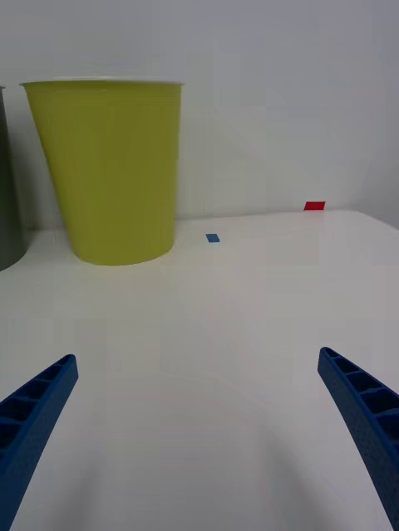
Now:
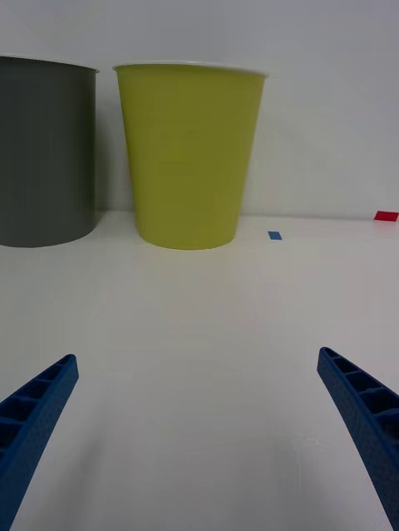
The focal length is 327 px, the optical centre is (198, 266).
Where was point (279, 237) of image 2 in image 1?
[217, 239]
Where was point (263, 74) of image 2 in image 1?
[179, 83]
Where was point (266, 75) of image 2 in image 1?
[181, 84]
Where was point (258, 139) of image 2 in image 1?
[184, 144]
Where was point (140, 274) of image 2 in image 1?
[80, 298]
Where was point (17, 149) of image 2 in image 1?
out of view
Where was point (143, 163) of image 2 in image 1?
[68, 182]
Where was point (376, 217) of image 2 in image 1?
[305, 208]
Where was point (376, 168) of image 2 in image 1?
[297, 162]
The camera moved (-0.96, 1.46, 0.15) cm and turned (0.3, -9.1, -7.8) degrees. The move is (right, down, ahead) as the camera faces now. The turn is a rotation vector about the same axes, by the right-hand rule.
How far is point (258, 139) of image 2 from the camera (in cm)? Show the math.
Same point in image 1: (184, 144)
Lens distortion: small
Without the rotation = (184, 144) rotated by (-0.3, 9.1, 7.8) degrees = (253, 148)
Disparity in y = 148 − 139 = 9 px, too small to triangulate
Depth by eye ≈ 56.5 cm
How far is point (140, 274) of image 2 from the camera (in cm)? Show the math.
Same point in image 1: (80, 298)
Lens distortion: small
Without the rotation = (80, 298) rotated by (-0.3, 9.1, 7.8) degrees = (133, 286)
Disparity in y = 286 − 274 = 12 px
Pixels from centre = 286 − 266 = 20 px
Depth = (focal length × move down − pixels from centre × move ahead) / disparity = (327 × 1.46 − 20 × 0.15) / 12 = (477.42 − 3) / 12 = 474.42 / 12 = 39.5 cm
